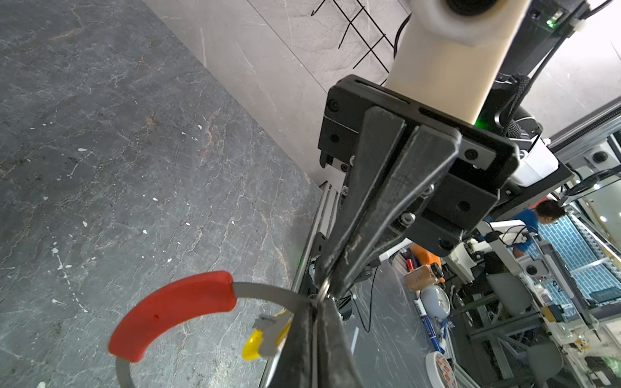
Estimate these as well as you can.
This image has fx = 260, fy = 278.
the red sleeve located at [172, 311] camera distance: 122 mm
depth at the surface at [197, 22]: 652 mm
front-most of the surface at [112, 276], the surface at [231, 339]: the surface at [112, 276]
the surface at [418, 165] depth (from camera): 108 mm
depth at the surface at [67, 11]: 429 mm
